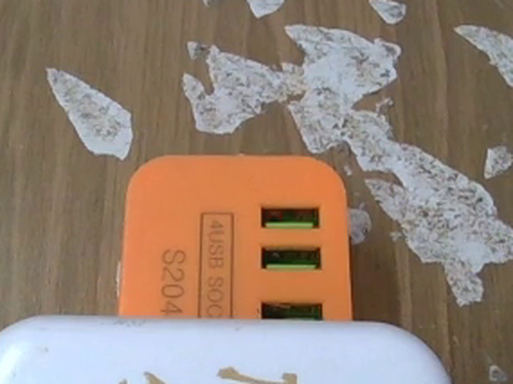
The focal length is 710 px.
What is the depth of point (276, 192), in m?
0.154
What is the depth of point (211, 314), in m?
0.146
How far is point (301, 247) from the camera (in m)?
0.150
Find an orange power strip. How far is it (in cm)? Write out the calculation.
Location: (229, 235)
Edges: (125, 235), (349, 238)
Apparent size = √((349 - 125)² + (238 - 235)²) = 224 px
Physical size ≈ 4.8 cm
Depth = focal length · physical size / apparent size = 710 · 4.8 / 224 = 15.2 cm
